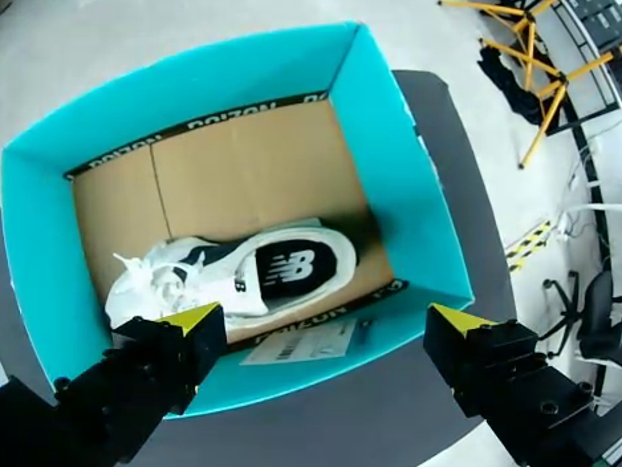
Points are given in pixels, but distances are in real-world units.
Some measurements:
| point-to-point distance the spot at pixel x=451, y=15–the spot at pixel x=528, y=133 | 102.5 cm. |
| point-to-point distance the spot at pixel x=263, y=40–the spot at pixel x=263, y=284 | 24.2 cm. |
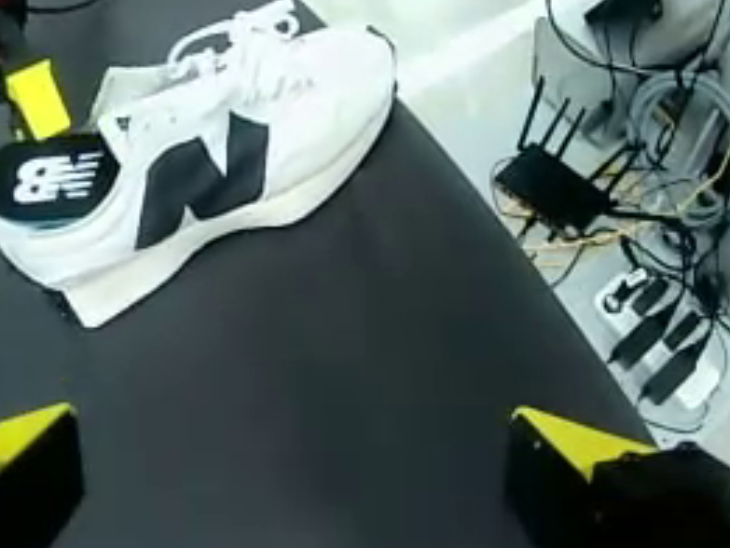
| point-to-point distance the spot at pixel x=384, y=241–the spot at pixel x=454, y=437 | 12.9 cm. |
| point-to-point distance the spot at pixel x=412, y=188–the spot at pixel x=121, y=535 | 28.5 cm. |
